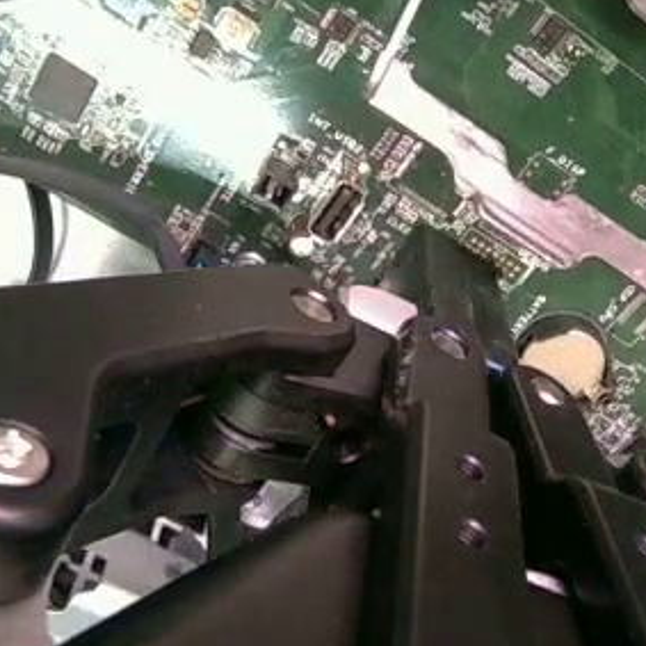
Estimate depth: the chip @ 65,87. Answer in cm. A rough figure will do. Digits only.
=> 18
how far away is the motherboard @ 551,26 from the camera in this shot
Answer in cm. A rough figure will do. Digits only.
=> 18
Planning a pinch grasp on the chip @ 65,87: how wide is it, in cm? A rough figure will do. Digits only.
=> 1
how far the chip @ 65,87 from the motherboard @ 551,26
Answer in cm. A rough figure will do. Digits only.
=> 10
